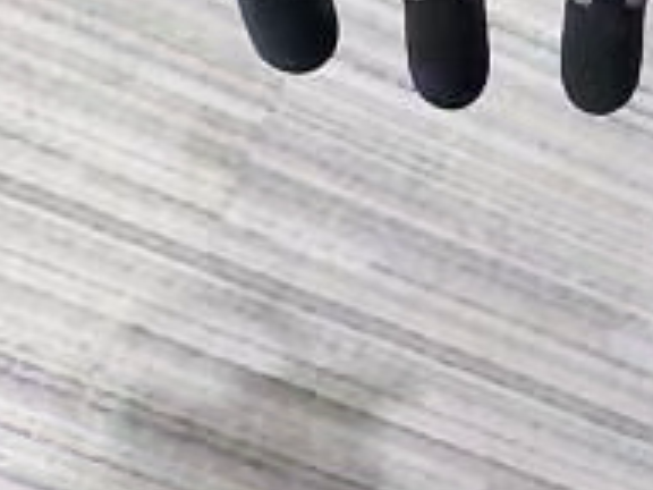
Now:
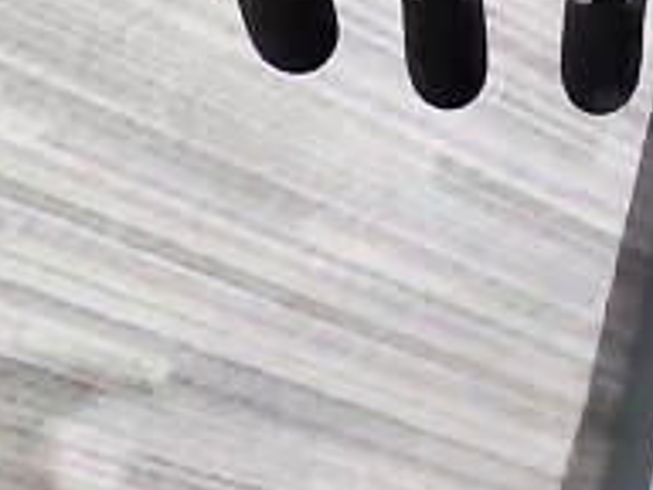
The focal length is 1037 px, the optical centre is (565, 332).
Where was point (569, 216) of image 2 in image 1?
out of view
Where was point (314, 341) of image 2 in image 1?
[625, 459]
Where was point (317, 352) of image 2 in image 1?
[628, 470]
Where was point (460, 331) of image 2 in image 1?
out of view
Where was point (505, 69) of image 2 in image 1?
out of view
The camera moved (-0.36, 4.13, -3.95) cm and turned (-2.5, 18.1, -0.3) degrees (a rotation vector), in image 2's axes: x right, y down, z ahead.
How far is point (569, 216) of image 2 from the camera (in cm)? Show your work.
Same point in image 1: out of view, so can't triangulate
Estimated depth ~ 72.4 cm
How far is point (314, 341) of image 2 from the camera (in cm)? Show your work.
Same point in image 1: (625, 459)
Lens distortion: small
Corrected for the turn = (625, 459) rotated by (2.5, -18.1, 0.3) degrees = (291, 416)
Shift in y = 416 - 341 = 75 px
Pixels from centre = 416 - 332 = 84 px
Depth = (focal length * move down - pixels from centre * move ahead) / shift = (1037 * 4.13 - 84 * (-3.95)) / 75 = (4282.81 - (-331.8)) / 75 = 4614.61 / 75 = 61.5 cm
